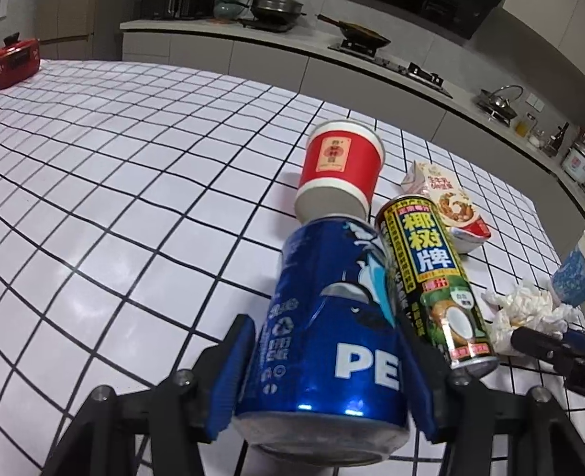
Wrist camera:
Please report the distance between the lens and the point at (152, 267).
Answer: 17 cm
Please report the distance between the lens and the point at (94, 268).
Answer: 16 cm
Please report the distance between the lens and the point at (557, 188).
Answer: 121 cm
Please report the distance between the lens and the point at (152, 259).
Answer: 17 cm
